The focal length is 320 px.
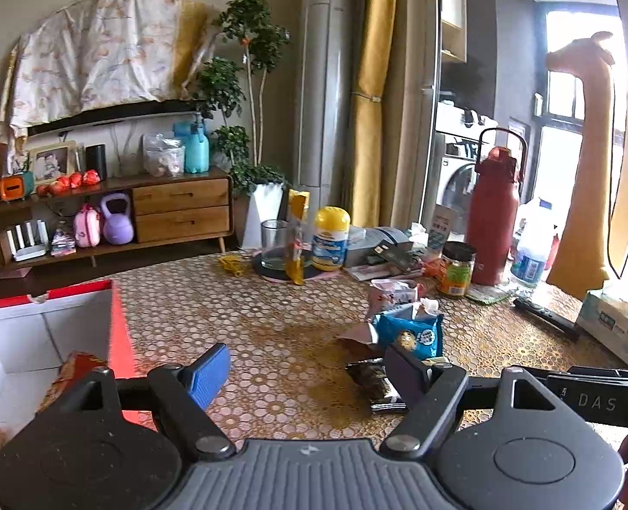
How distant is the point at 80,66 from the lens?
1.144 m

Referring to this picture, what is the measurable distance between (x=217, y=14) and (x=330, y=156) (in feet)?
3.449

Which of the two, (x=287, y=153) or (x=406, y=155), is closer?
(x=406, y=155)

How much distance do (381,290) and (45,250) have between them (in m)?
1.760

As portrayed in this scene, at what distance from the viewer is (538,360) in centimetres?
35.6

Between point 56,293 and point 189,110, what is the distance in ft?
5.121

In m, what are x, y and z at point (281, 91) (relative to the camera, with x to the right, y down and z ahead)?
(-0.173, -0.907, 1.637)

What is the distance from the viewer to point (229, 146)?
5.304 ft

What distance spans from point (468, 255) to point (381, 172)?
4.142ft

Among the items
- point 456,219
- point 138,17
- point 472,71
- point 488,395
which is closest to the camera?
point 488,395

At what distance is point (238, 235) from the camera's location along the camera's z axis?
1738mm

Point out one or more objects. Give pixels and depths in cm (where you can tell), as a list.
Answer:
- blue packet [411,334]: 34.7 cm
- red-orange snack bag [73,367]: 22.3 cm
- glass [275,245]

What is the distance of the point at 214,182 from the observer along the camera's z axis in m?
1.523

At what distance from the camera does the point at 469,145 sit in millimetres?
1749

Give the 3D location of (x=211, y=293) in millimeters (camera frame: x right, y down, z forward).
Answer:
(-161, 59, 491)

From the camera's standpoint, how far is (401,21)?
1279 millimetres

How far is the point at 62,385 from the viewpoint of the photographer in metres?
0.207

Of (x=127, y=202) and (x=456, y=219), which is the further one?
(x=127, y=202)
